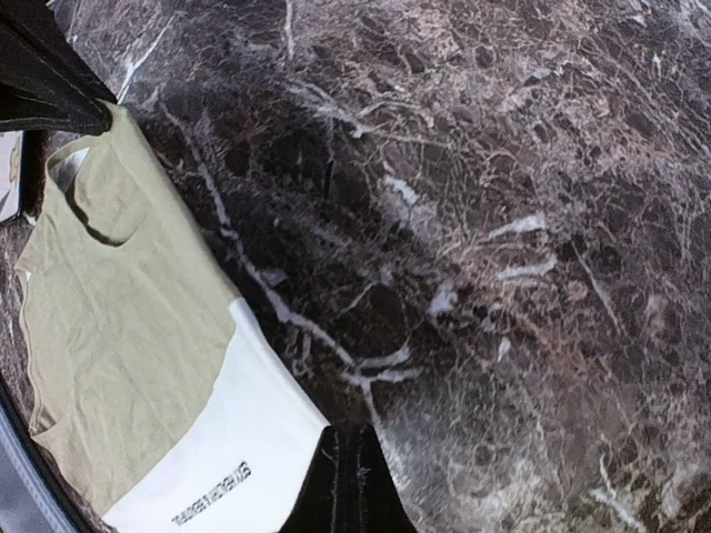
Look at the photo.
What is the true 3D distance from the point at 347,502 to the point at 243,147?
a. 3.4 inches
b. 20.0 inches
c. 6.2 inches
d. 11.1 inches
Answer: c
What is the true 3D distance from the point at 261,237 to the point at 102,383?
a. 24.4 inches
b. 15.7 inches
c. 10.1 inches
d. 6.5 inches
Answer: d
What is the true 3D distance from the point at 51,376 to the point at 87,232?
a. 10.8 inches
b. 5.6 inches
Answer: b
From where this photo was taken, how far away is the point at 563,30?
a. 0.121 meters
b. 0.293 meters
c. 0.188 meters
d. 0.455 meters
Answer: a
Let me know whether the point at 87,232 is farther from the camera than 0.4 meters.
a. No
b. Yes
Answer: a
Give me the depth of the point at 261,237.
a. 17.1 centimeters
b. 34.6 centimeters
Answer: a
